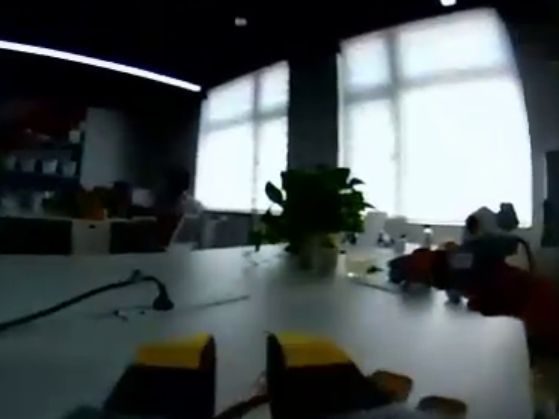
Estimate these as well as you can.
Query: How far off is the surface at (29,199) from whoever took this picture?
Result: I'd say 230.1 centimeters.
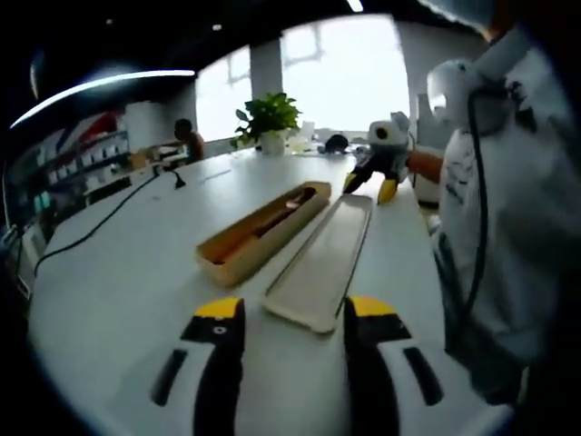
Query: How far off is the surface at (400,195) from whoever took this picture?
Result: I'd say 31.7 centimeters.
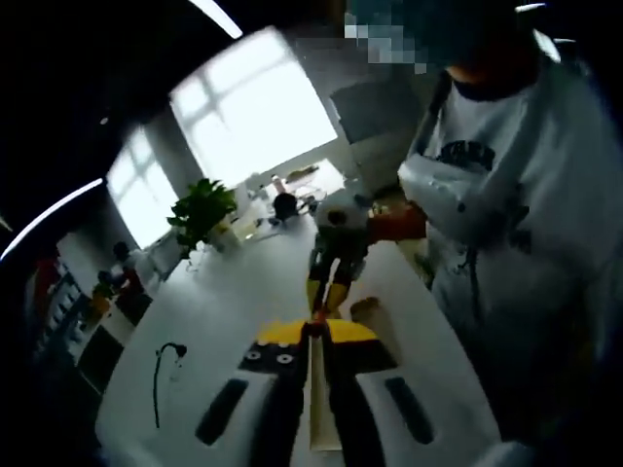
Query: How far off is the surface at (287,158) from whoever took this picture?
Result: I'd say 232.7 centimeters.
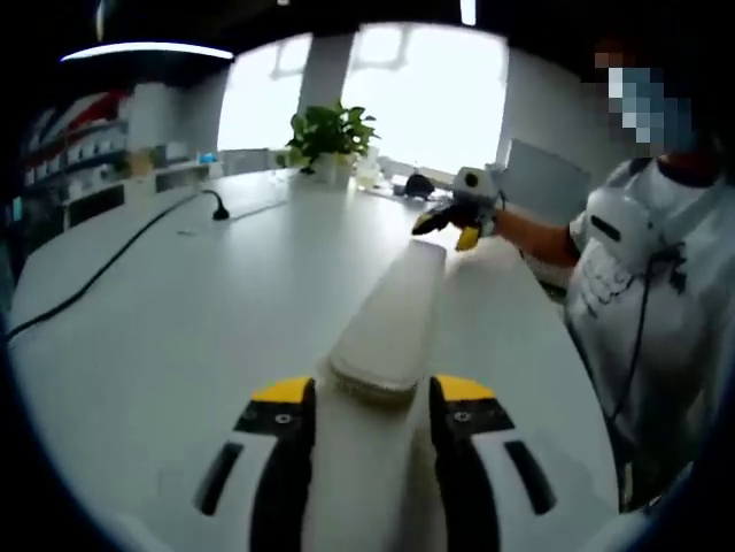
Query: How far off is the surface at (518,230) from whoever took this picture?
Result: I'd say 41.5 centimeters.
